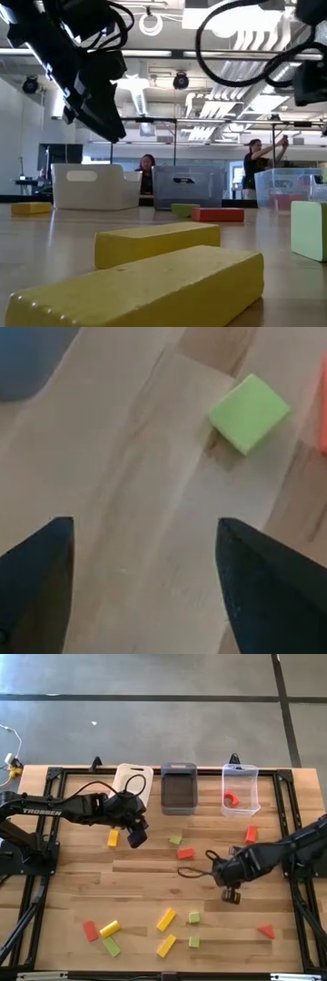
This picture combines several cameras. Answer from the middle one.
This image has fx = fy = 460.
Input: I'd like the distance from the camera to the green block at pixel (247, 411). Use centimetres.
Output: About 24.0 centimetres
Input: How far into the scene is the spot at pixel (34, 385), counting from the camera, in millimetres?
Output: About 230 millimetres
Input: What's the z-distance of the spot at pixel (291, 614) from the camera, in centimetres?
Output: About 7.8 centimetres
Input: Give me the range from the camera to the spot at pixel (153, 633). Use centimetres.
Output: About 21.8 centimetres
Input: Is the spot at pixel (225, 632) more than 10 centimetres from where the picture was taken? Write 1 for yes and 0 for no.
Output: 1
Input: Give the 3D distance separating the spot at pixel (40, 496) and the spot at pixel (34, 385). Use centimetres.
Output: About 5.8 centimetres
